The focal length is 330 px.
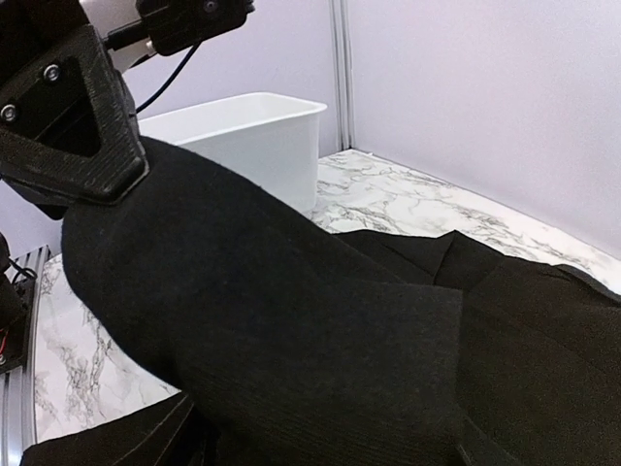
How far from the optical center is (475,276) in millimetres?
346

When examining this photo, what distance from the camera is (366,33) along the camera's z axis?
0.640m

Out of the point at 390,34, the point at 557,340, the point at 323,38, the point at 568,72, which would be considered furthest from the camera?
the point at 323,38

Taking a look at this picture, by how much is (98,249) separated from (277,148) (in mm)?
353

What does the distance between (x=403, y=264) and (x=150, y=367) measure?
353mm

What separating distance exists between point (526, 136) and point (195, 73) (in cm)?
60.4

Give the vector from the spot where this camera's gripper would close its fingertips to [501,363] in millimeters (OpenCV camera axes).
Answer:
(177, 67, 153)

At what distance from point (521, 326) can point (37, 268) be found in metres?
0.708

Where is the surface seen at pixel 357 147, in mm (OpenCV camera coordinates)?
(140, -212, 824)

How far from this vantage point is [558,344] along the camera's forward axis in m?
0.246

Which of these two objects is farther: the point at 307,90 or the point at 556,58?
the point at 307,90

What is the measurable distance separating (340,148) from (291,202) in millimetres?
429

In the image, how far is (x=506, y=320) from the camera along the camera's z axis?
0.285m

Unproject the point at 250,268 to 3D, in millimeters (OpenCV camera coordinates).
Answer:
(-11, 8, 73)

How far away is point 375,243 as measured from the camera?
425mm

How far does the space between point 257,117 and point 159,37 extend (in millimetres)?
500

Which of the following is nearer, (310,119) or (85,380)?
(85,380)

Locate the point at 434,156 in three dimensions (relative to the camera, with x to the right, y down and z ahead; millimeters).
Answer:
(265, -149, 627)

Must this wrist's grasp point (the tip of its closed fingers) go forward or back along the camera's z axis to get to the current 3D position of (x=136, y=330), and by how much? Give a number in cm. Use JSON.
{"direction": "back", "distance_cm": 3.6}

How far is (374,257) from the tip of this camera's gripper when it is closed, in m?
0.315

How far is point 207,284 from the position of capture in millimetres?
65

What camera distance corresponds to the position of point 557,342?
0.249 metres

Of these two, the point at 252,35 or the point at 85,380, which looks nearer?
the point at 85,380

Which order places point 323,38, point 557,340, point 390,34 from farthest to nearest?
1. point 323,38
2. point 390,34
3. point 557,340

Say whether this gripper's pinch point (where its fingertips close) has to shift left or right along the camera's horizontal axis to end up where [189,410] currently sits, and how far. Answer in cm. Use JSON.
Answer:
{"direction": "left", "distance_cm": 3.1}

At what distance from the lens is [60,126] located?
0.331 ft

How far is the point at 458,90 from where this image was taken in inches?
20.44
